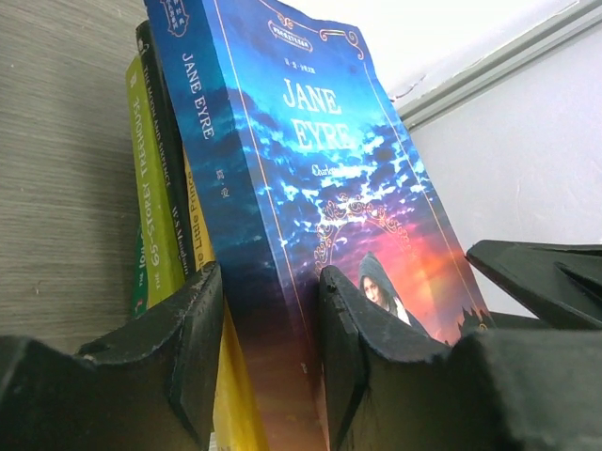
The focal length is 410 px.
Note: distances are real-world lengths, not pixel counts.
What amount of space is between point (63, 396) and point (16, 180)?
8.26 inches

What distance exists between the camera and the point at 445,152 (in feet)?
1.94

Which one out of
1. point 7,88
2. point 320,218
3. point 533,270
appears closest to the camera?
point 320,218

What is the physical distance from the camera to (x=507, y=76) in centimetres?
54.2

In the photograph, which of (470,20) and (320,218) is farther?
(470,20)

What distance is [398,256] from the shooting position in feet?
0.63

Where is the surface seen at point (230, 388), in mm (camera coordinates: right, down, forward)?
(-23, 53, 129)

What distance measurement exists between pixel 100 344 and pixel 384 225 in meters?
0.14

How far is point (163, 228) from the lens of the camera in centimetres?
18.7

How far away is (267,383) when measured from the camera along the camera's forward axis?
0.13m

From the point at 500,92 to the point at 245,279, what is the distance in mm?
540

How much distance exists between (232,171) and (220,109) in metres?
0.02

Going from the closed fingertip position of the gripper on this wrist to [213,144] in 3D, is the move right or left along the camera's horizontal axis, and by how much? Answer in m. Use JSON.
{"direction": "left", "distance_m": 0.018}

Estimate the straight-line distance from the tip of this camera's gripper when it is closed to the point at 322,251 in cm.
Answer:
2.2

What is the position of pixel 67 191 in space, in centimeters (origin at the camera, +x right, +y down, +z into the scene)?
(-13.3, -2.0, 22.3)

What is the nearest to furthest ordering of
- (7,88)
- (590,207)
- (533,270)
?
1. (533,270)
2. (7,88)
3. (590,207)

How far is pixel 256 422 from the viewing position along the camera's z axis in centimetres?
13.0

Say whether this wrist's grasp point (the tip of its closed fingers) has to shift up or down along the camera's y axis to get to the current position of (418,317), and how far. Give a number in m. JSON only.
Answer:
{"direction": "down", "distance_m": 0.023}

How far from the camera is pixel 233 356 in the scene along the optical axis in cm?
13.2

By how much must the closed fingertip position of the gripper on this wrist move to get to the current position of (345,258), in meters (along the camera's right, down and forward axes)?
(0.029, -0.006, 0.013)

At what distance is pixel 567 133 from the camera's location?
49.2cm

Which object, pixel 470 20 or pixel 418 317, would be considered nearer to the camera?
pixel 418 317

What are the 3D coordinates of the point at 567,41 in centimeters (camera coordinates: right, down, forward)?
(31.4, -21.7, 49.8)

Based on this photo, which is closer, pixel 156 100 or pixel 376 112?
pixel 156 100

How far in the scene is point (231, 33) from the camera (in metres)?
0.15

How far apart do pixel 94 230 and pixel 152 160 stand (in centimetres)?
6.4

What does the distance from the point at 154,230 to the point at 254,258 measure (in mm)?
84
